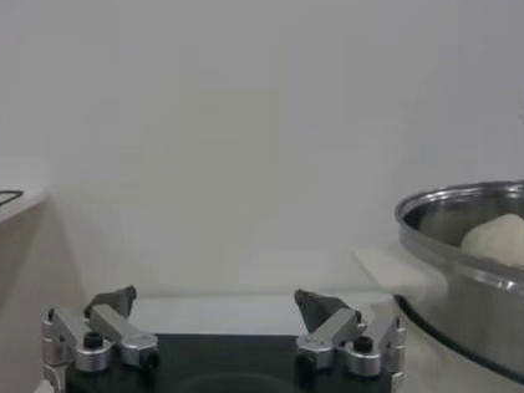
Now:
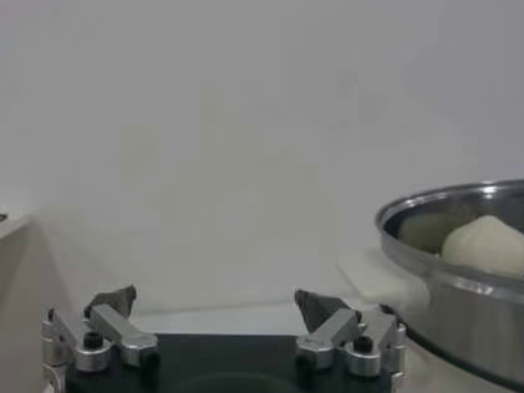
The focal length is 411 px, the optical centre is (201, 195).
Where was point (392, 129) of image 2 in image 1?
[414, 124]
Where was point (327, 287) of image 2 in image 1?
[338, 280]
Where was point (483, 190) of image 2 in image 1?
[508, 189]
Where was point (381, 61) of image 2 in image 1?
[406, 53]
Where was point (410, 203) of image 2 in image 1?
[430, 197]
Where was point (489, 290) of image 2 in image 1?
[510, 284]
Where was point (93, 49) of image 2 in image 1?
[115, 29]
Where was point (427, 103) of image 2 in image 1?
[451, 98]
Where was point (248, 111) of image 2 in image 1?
[267, 98]
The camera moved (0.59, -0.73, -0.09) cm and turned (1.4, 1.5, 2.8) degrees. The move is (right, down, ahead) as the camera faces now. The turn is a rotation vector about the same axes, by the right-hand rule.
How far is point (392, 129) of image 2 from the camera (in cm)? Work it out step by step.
Match in image 1: (414, 124)
Lens distortion: small
Corrected for the turn = (414, 124) rotated by (-1.4, -1.5, -2.8) degrees = (396, 125)
Parallax in x = 396 − 392 = 4 px, too small to triangulate
Estimated depth ≈ 65.4 cm
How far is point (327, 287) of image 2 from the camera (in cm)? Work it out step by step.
Match in image 1: (338, 280)
Lens distortion: small
Corrected for the turn = (338, 280) rotated by (-1.4, -1.5, -2.8) degrees = (331, 283)
Parallax in x = 331 − 327 = 4 px, too small to triangulate
Estimated depth ≈ 69.9 cm
